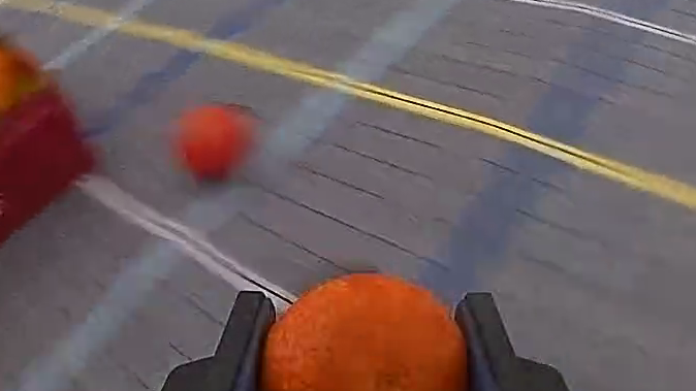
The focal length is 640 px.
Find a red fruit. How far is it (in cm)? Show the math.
Pixel: (215, 134)
Edges: (176, 143), (252, 143)
Size in the image = 252 - 176 = 76 px
Physical size ≈ 3.3 cm
Depth = focal length · physical size / size in the image = 640 · 3.3 / 76 = 27.8 cm
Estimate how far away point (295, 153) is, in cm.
27.2
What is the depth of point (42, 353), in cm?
20.9
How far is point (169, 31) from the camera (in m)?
0.385
